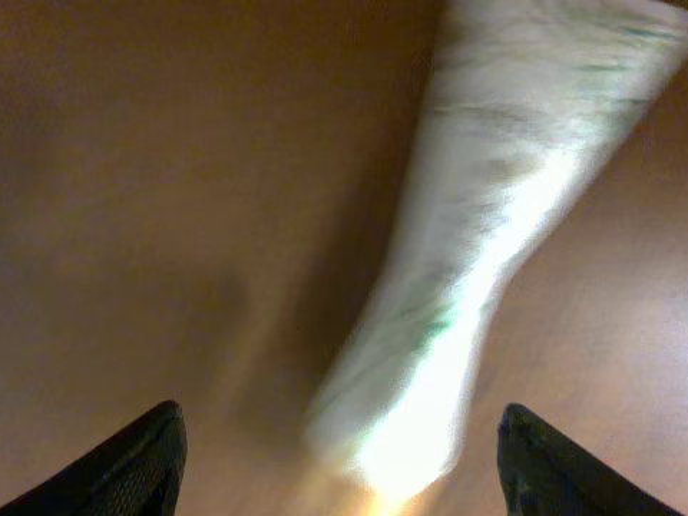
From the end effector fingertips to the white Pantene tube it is 14 cm.
